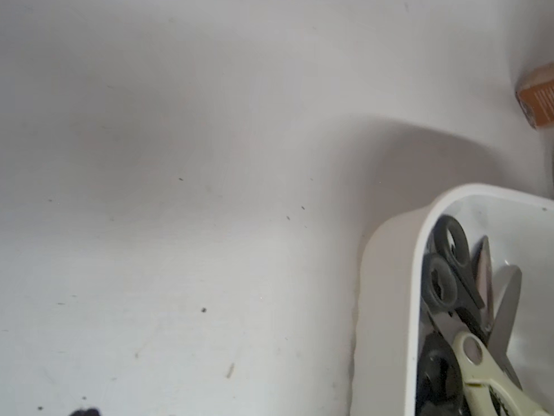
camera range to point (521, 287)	28.4 cm
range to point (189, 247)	20.4 cm
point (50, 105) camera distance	18.1 cm
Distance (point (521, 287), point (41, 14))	34.2 cm
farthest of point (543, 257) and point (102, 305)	point (543, 257)
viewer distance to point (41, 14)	18.3 cm
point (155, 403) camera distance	18.9 cm
